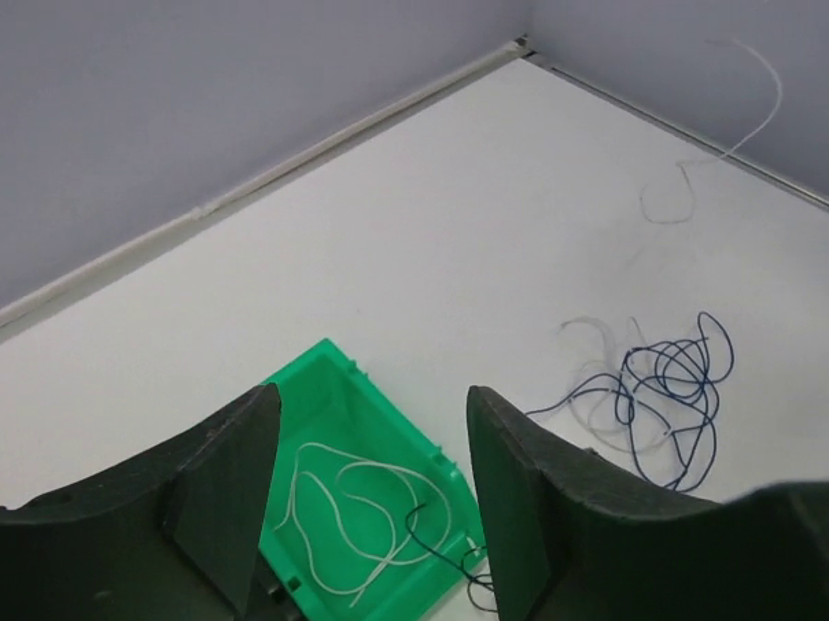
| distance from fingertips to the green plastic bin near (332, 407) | 0.286 m. |
